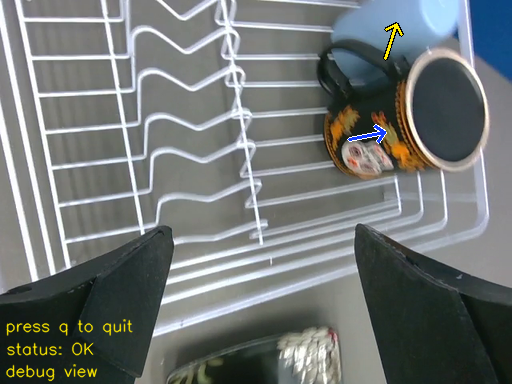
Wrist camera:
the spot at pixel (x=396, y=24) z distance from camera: 27 centimeters
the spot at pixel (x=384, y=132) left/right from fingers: Right: 11 centimeters
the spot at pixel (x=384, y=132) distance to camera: 27 centimeters
